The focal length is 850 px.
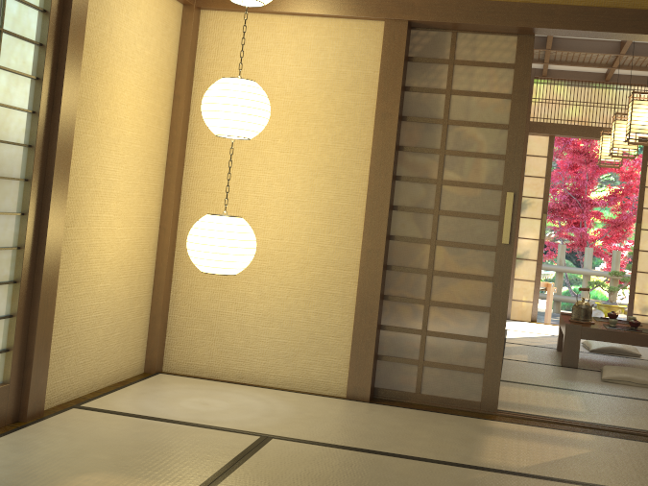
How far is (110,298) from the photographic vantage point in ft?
15.4

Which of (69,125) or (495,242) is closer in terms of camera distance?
(69,125)

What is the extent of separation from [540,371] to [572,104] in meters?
4.40

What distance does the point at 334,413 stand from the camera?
15.1ft

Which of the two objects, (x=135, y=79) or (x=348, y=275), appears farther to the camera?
(x=348, y=275)

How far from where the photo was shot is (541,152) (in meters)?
10.1

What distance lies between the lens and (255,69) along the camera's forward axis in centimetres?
515

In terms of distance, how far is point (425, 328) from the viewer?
506 cm

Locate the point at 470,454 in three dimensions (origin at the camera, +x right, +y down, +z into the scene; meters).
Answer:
(0.69, 0.99, 4.02)

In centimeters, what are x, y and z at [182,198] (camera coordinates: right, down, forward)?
(-86, -28, 527)

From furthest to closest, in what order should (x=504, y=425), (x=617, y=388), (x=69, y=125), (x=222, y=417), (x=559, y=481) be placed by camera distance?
(x=617, y=388), (x=504, y=425), (x=222, y=417), (x=69, y=125), (x=559, y=481)

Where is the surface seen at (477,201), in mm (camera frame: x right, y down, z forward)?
(909, -247, 4986)

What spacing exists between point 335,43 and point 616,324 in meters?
3.87

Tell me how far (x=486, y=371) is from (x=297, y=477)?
6.11 ft

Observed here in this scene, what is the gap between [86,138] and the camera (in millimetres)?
4247

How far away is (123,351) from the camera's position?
493 centimetres

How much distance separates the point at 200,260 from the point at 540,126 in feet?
21.3

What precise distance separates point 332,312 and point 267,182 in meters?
0.88

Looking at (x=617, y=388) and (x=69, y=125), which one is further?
(x=617, y=388)

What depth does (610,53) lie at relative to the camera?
8.21m

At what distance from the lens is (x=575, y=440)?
448cm

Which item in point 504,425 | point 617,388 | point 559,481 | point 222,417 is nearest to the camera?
point 559,481

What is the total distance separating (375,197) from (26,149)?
1977mm
